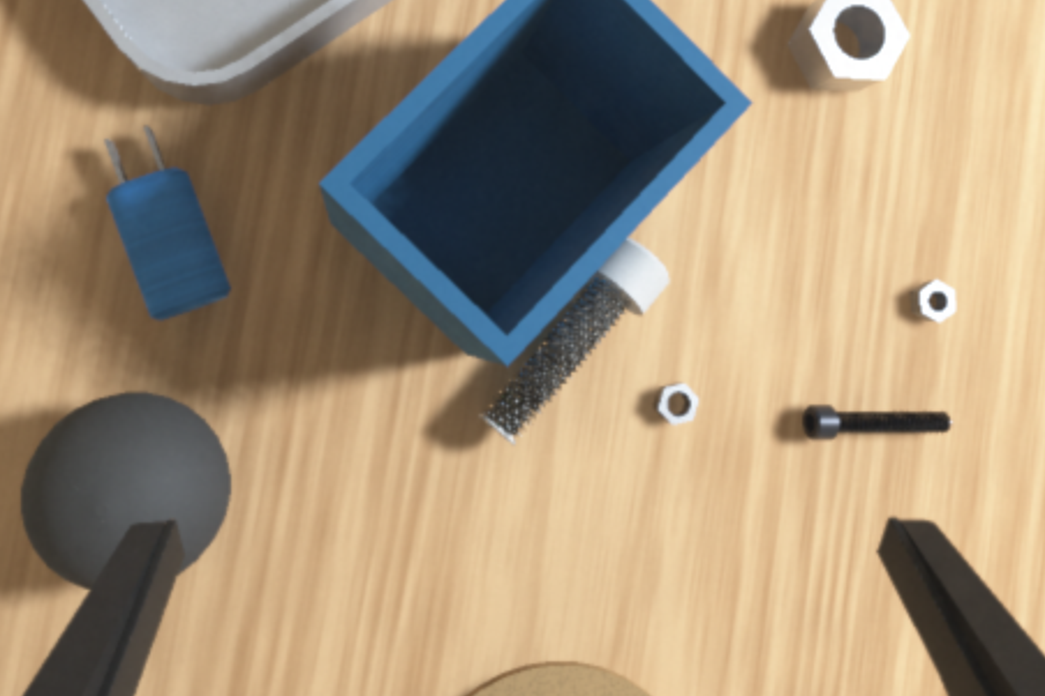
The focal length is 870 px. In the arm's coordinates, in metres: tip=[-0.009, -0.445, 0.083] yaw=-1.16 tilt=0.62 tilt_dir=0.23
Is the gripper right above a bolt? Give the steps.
Bolt: pixel (579, 334)
Spot straight below the gripper: (432, 414)
Offset right in the image ≈ 0.046 m
Offset up in the image ≈ 0.028 m
Image right, in the arm's axes = (cos(yaw), sin(yaw)) = (cos(-1.16), sin(-1.16)) = (0.399, -0.917)
Image up, in the arm's axes = (-sin(yaw), cos(yaw)) = (0.917, 0.399)
Move = offset right × image right + offset up × image up = 0.046 × (0.399, -0.917) + 0.028 × (0.917, 0.399) = (0.044, -0.031) m
New position = tip + move = (-0.009, -0.445) + (0.044, -0.031) = (0.035, -0.476) m
Length of the move = √(0.044² + (-0.031)²) = 0.054 m
Lined up (within 0.02 m)? 0.054 ≥ 0.02, so no
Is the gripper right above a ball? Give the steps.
Ball: pixel (123, 482)
Spot straight below the gripper: (432, 414)
Offset right in the image ≈ -0.086 m
Offset up in the image ≈ -0.010 m
Image right, in the arm's axes = (cos(yaw), sin(yaw)) = (cos(-1.16), sin(-1.16)) = (0.399, -0.917)
Image up, in the arm's axes = (-sin(yaw), cos(yaw)) = (0.917, 0.399)
Move = offset right × image right + offset up × image up = -0.086 × (0.399, -0.917) + (-0.010) × (0.917, 0.399) = (-0.043, 0.075) m
New position = tip + move = (-0.009, -0.445) + (-0.043, 0.075) = (-0.052, -0.370) m
Length of the move = √((-0.043)² + 0.075²) = 0.086 m
Lined up (within 0.02 m)? 0.086 ≥ 0.02, so no
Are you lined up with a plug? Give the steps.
Plug: pixel (165, 239)
Spot straight below the gripper: (432, 414)
Offset right in the image ≈ -0.085 m
Offset up in the image ≈ 0.058 m
Image right, in the arm's axes = (cos(yaw), sin(yaw)) = (cos(-1.16), sin(-1.16)) = (0.399, -0.917)
Image up, in the arm's axes = (-sin(yaw), cos(yaw)) = (0.917, 0.399)
Move = offset right × image right + offset up × image up = -0.085 × (0.399, -0.917) + 0.058 × (0.917, 0.399) = (0.019, 0.101) m
New position = tip + move = (-0.009, -0.445) + (0.019, 0.101) = (0.010, -0.344) m
Length of the move = √(0.019² + 0.101²) = 0.103 m
Lined up (within 0.02 m)? 0.103 ≥ 0.02, so no
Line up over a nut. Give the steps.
Nut: pixel (687, 408)
Spot straight below the gripper: (432, 414)
Offset right in the image ≈ 0.088 m
Offset up in the image ≈ 0.002 m
Image right, in the arm's axes = (cos(yaw), sin(yaw)) = (cos(-1.16), sin(-1.16)) = (0.399, -0.917)
Image up, in the arm's axes = (-sin(yaw), cos(yaw)) = (0.917, 0.399)
Move = offset right × image right + offset up × image up = 0.088 × (0.399, -0.917) + 0.002 × (0.917, 0.399) = (0.037, -0.080) m
New position = tip + move = (-0.009, -0.445) + (0.037, -0.080) = (0.028, -0.525) m
Length of the move = √(0.037² + (-0.080)²) = 0.088 m
Lined up already (within 0.02 m)? 0.088 ≥ 0.02, so no
